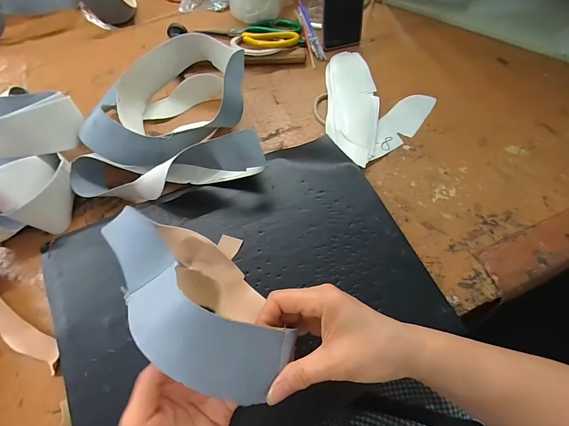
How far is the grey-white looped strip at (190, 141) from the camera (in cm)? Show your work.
Opposite edges: (71, 163), (266, 163)
Real size ≈ 27.1 cm
Apparent size = 266 - 71 = 195 px
Focal length ≈ 310 px
Depth = focal length * real size / apparent size = 310 * 27.1 / 195 = 43.1 cm
